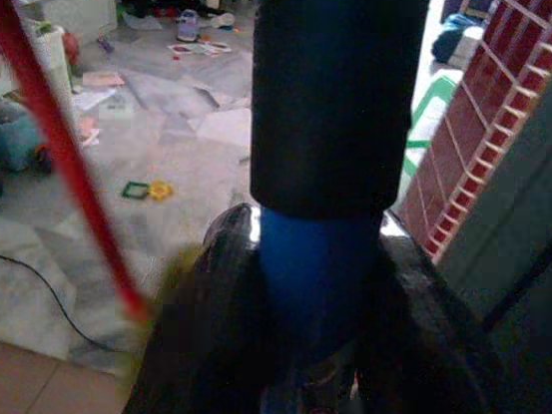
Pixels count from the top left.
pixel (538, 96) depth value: 12.5 inches.
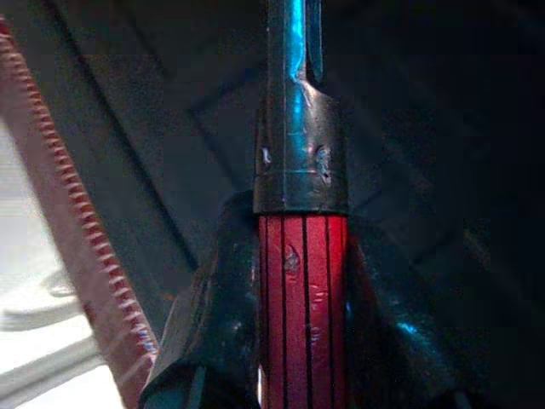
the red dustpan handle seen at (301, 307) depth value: 2.7 inches.
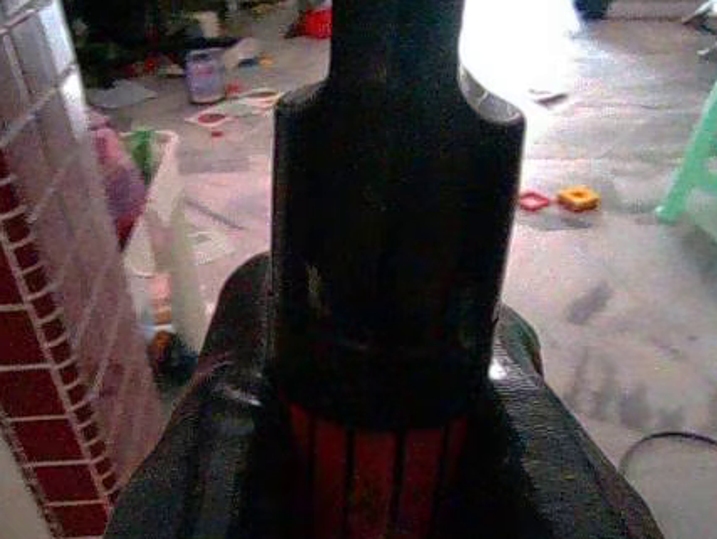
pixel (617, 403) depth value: 42.2 inches.
